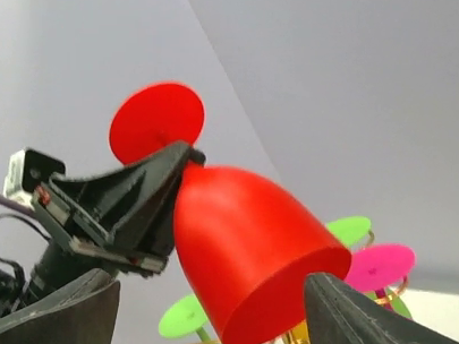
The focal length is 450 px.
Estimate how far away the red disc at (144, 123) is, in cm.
31.1
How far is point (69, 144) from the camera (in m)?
0.791
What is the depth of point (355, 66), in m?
0.729
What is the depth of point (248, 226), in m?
0.218
